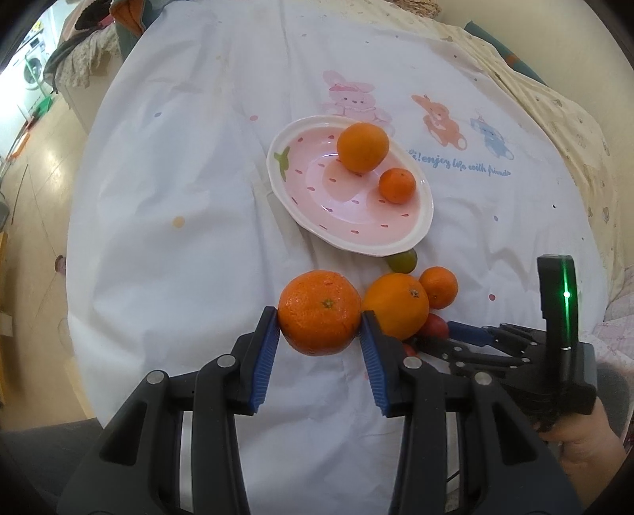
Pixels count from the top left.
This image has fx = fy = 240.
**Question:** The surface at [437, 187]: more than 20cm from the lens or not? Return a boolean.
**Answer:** true

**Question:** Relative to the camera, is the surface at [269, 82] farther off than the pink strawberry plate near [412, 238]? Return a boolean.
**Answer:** true

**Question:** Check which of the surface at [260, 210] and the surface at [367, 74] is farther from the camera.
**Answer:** the surface at [367, 74]

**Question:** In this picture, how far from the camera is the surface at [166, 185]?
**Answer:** 19.5cm

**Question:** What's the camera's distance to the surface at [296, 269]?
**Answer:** 21.3cm

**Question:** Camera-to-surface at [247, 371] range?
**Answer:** 7.2cm

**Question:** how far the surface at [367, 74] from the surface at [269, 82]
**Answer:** 19.8cm

